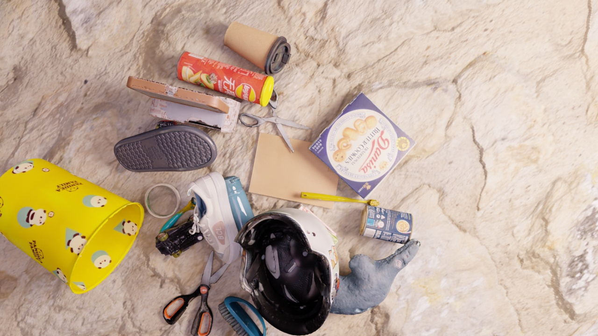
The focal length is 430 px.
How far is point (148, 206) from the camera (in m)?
1.04
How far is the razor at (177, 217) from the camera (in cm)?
104.7
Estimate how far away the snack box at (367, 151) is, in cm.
100.3
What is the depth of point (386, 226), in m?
0.97
